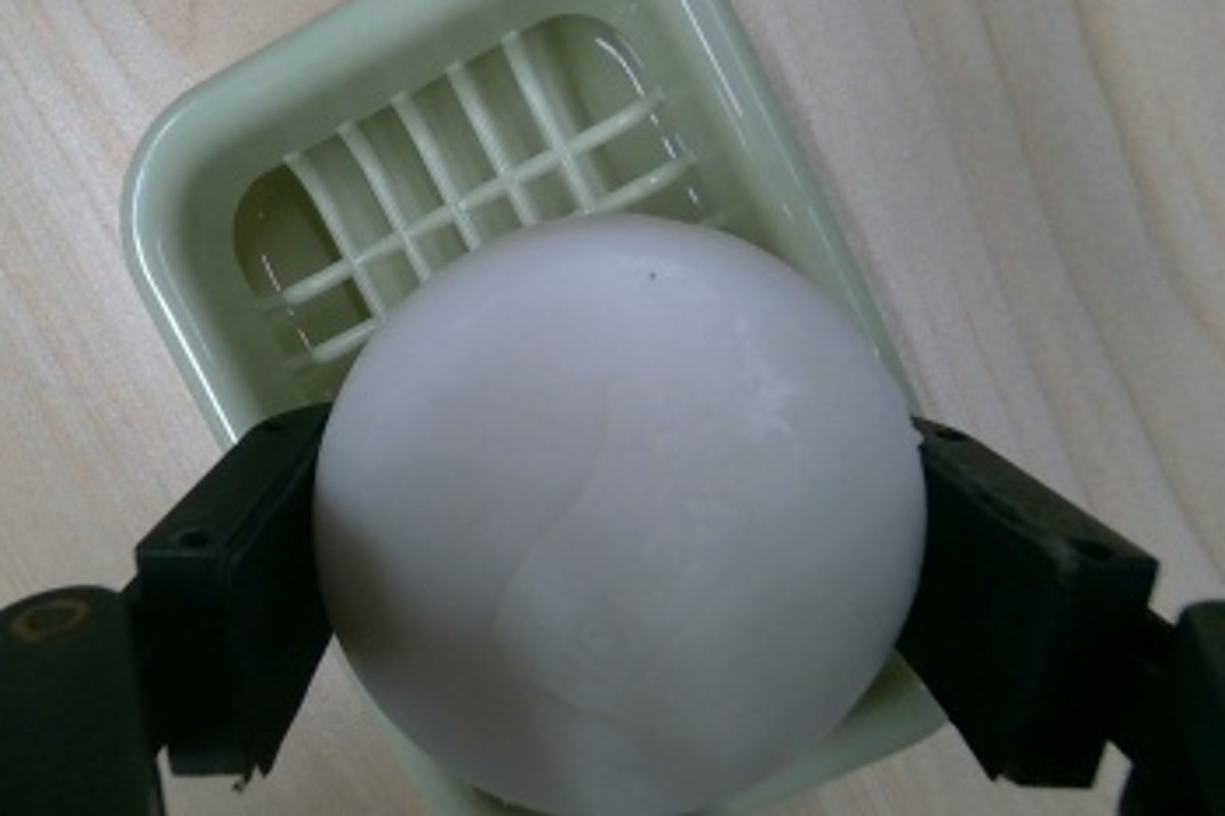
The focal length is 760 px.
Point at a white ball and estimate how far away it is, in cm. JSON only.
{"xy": [621, 513], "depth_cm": 6.9}
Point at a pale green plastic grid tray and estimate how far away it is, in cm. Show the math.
Location: (491, 106)
Edge pixels: (123, 228), (803, 161)
Size in pixels = sqrt((803 - 123)^2 + (228 - 161)^2) = 683 px
True size ≈ 8.6 cm
Depth = focal length * true size / size in pixels = 760 * 8.6 / 683 = 9.6 cm
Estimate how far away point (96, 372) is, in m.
0.14
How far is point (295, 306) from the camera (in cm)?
11.4
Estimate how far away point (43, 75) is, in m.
0.13
